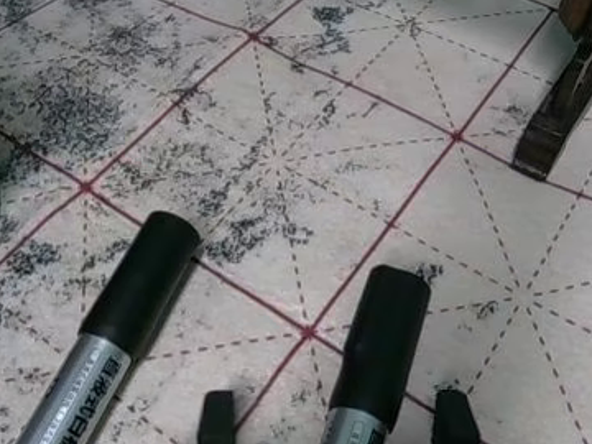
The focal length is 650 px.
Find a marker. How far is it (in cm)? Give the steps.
Position in the image: (117, 333)
Edges: (39, 404), (91, 434)
Span in pixels = √((91 − 39)² + (434 − 404)²) = 60 px
Actual span ≈ 1.6 cm
Depth = focal length × actual span / span in pixels = 650 × 1.6 / 60 = 17.3 cm
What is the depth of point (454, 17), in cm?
29.6
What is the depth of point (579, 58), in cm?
21.2
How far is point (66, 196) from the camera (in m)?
0.237
